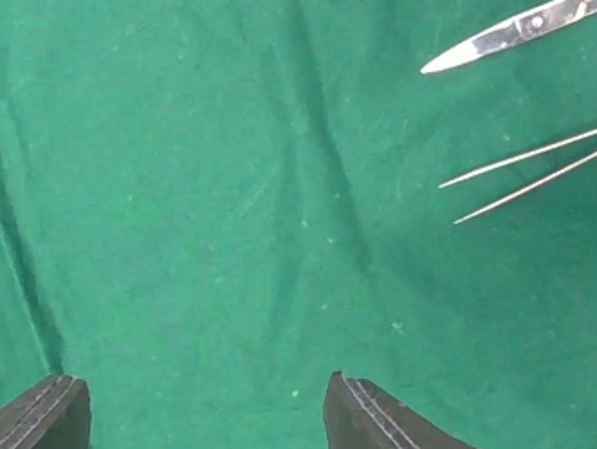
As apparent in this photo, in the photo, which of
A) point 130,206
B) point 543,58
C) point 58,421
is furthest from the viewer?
point 130,206

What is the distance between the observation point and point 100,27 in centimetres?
34.7

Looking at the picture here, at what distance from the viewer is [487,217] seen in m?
0.326

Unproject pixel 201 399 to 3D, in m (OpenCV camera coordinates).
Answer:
(-0.050, 0.090, 0.357)

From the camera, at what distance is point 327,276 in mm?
340

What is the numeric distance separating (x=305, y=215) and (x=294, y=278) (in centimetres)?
3.1

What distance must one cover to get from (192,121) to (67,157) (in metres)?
0.069

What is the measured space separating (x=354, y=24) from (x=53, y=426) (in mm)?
256

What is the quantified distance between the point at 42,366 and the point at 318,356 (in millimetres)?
152

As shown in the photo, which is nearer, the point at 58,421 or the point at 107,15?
the point at 58,421

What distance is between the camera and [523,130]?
1.051 ft

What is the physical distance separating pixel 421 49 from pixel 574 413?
175mm

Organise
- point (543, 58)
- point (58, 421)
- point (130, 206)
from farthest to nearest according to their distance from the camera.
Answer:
point (130, 206), point (543, 58), point (58, 421)

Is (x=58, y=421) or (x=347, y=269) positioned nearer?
(x=58, y=421)

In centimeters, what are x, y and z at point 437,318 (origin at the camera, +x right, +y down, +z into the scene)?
(6.3, 4.4, 33.3)

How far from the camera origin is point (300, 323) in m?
0.344

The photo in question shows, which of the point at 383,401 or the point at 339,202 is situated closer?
the point at 383,401

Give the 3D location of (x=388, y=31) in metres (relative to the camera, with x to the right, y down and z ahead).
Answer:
(0.038, -0.083, 0.326)

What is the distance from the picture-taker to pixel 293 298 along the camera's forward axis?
344 mm

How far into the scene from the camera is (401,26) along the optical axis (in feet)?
1.065

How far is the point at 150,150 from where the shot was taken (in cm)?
34.9

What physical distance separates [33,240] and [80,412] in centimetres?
24.7

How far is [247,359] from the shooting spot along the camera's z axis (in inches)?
13.80
